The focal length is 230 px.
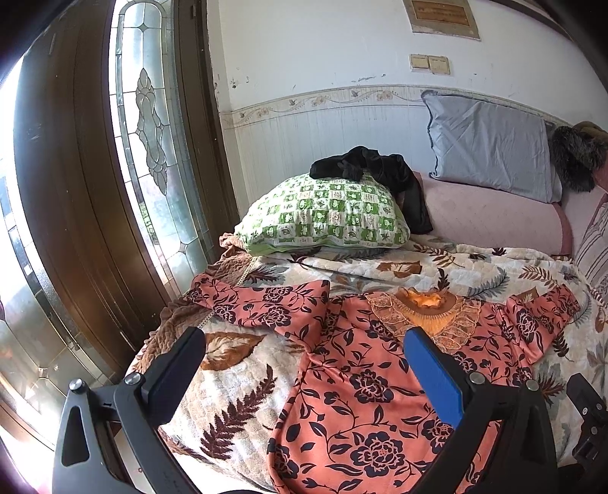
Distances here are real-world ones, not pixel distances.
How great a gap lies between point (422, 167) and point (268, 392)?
3.227ft

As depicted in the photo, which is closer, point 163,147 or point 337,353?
point 337,353

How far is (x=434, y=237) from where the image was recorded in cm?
67.8

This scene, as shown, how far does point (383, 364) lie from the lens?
359 mm

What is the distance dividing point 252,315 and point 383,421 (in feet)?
1.078

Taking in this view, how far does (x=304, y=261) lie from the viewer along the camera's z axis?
0.672 m

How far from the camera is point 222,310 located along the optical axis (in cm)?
50.7

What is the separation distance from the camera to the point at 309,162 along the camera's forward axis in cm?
106.4

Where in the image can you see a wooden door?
(68, 190)

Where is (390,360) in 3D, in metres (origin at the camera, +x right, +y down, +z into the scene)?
(0.154, 0.174, 0.361)

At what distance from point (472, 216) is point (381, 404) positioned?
0.666m

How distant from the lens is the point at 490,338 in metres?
0.349

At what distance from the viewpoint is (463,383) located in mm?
61

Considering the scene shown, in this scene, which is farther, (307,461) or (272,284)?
(272,284)

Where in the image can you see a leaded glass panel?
[148,125]

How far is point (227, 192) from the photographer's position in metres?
1.176

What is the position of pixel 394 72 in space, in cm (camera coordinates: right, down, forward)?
(38.3, -79.2, 67.6)

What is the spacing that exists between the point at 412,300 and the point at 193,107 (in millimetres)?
1188

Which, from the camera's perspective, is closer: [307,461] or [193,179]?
[307,461]
